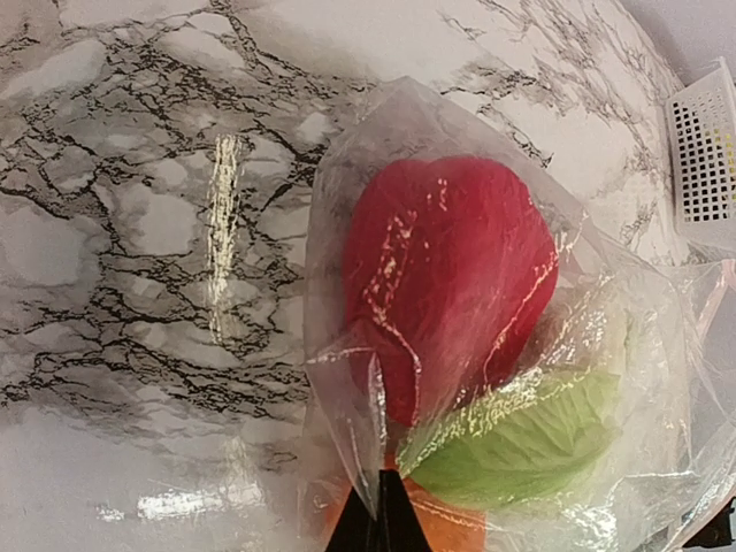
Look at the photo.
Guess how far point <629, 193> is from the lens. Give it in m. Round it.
0.30 m

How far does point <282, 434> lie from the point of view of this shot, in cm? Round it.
14 cm

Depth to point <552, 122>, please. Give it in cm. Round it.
23 cm

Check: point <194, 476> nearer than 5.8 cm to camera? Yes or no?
No

